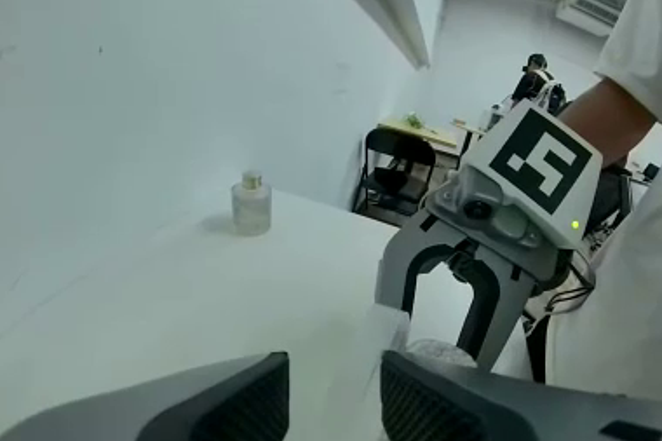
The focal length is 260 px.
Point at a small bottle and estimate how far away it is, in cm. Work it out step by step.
Position in the image: (253, 201)
Edges: (251, 171), (251, 234)
Apparent size = 234 - 171 = 63 px
Real size ≈ 10.3 cm
Depth = focal length · real size / apparent size = 260 · 10.3 / 63 = 42.5 cm
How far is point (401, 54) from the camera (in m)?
1.955
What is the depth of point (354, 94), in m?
1.170
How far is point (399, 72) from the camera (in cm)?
203.1
